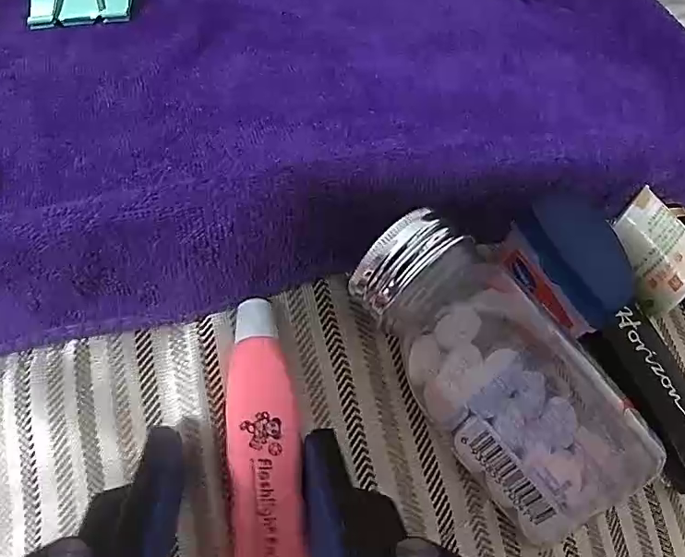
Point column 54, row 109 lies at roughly 16.5 centimetres from the camera.
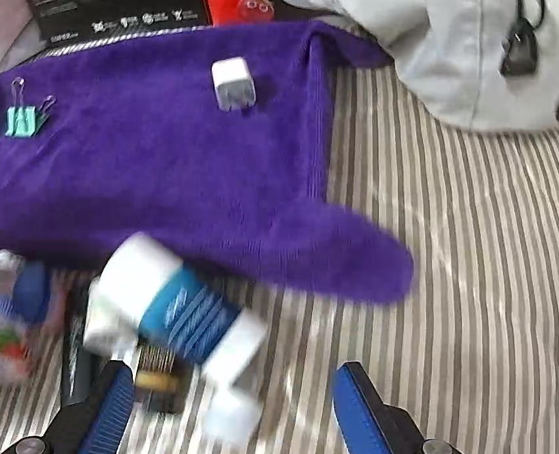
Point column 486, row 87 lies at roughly 22.2 centimetres from the camera.
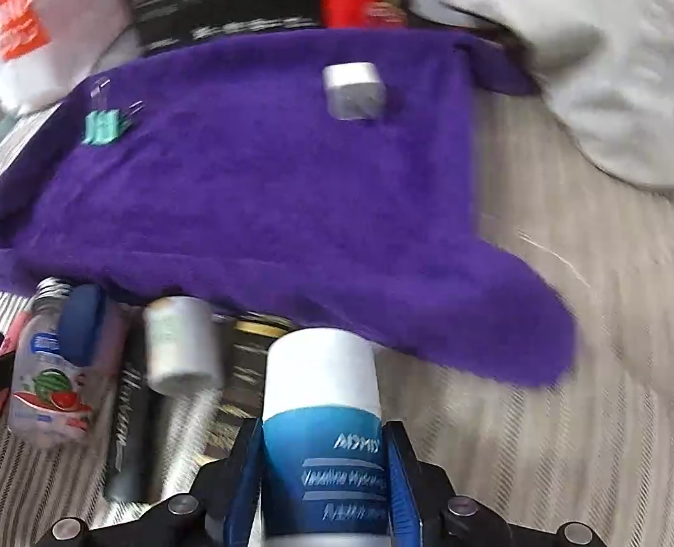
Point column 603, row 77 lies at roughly 15.3 centimetres from the camera.
